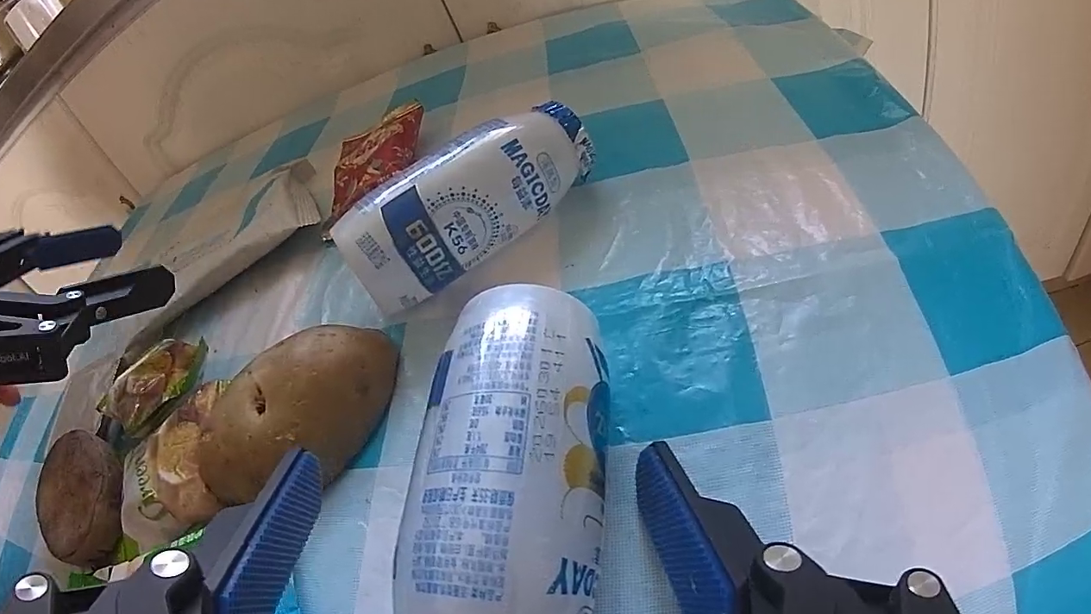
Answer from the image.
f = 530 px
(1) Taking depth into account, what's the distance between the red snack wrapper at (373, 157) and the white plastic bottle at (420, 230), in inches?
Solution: 4.1 in.
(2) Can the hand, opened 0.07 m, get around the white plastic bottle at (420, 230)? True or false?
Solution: True.
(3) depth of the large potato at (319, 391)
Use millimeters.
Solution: 155 mm.
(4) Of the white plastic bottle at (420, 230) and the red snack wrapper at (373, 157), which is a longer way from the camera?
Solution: The red snack wrapper.
